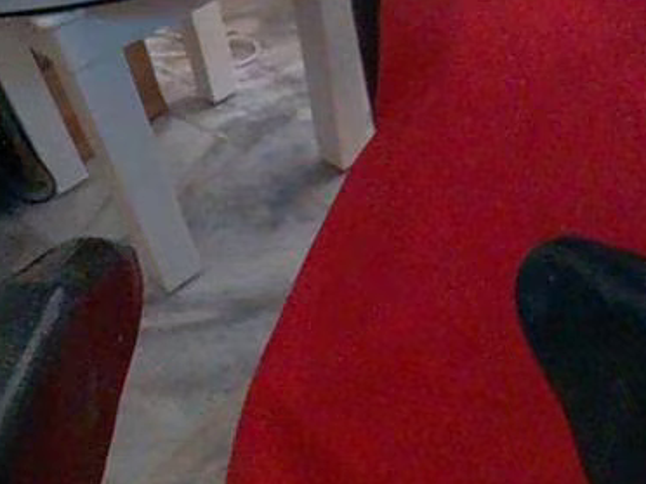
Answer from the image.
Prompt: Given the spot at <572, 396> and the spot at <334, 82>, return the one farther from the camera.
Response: The spot at <334, 82>

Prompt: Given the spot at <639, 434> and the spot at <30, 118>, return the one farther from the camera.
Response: The spot at <30, 118>

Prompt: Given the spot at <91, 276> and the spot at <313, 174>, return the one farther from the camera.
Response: The spot at <313, 174>

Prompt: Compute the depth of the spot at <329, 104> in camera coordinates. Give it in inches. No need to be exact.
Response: 33 inches

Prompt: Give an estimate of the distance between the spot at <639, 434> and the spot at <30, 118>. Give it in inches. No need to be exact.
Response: 34 inches

